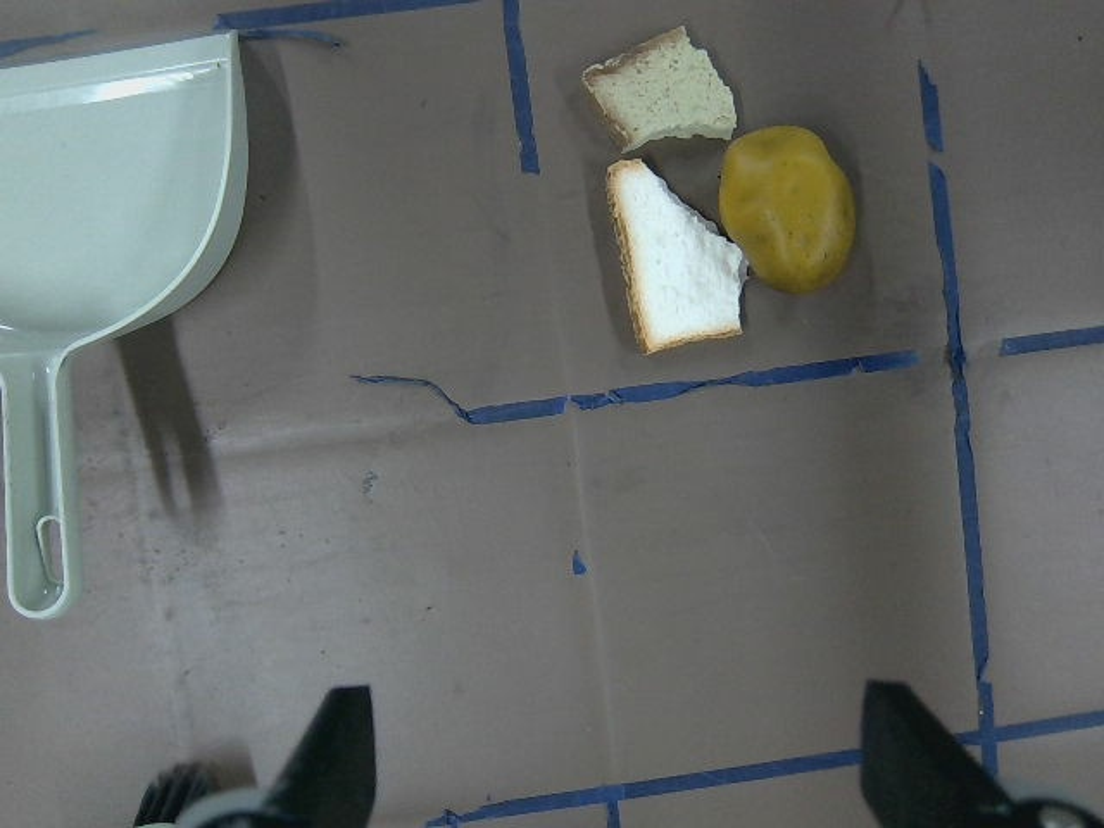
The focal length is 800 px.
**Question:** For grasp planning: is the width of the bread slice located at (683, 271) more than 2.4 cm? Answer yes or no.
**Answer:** Yes.

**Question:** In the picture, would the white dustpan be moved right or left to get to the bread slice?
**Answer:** Right.

